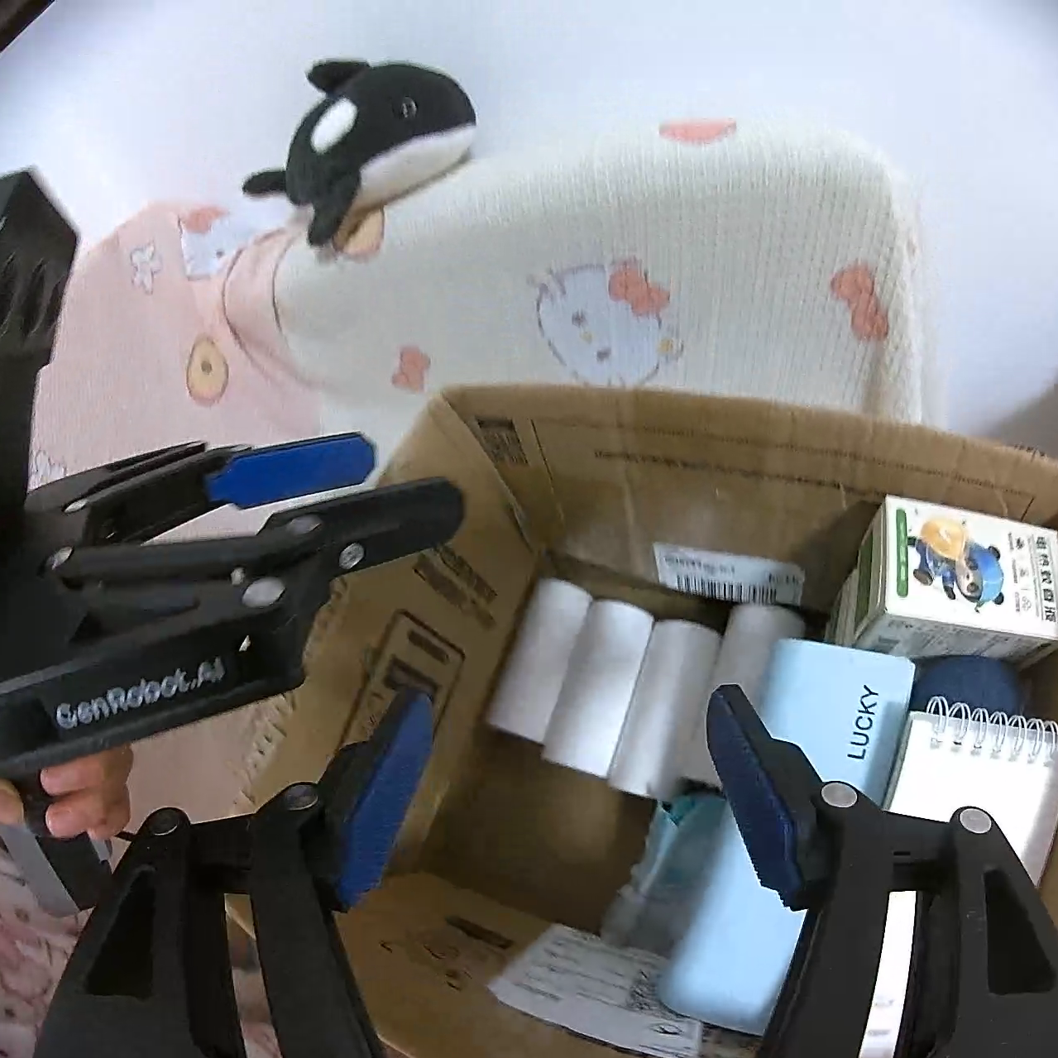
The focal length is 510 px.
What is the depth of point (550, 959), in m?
0.17
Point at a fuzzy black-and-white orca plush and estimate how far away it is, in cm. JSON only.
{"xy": [373, 150], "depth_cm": 26.5}
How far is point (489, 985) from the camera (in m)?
0.14
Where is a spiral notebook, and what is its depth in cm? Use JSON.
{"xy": [961, 756], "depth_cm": 12.3}
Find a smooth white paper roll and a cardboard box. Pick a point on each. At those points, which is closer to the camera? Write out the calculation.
Smooth white paper roll: pixel (589, 715), depth ≈ 29.0 cm
Cardboard box: pixel (943, 580), depth ≈ 14.6 cm
Compare the depths: 14.6 < 29.0
Answer: cardboard box
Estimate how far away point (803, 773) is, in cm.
8.3
